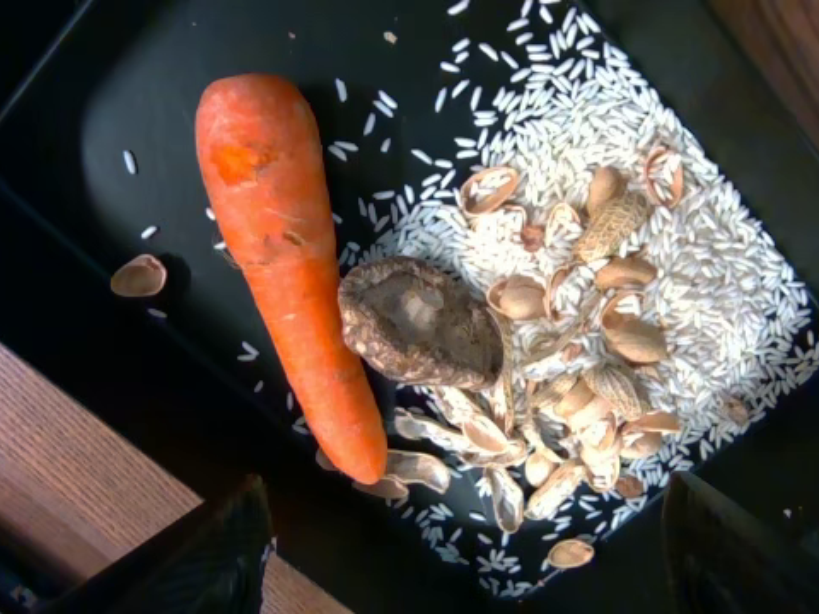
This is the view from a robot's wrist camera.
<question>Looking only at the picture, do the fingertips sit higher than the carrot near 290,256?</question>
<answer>Nope</answer>
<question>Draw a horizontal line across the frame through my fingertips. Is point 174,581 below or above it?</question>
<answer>Below</answer>
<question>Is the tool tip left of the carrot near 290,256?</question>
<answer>Nope</answer>
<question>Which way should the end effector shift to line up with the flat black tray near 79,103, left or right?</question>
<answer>Left</answer>
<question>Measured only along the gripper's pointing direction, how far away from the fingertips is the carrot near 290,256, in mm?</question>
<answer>Approx. 72 mm</answer>
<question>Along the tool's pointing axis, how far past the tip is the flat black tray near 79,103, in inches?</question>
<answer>Approx. 4.1 in</answer>
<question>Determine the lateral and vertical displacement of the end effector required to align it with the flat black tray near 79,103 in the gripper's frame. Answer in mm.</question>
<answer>117 mm left and 55 mm up</answer>
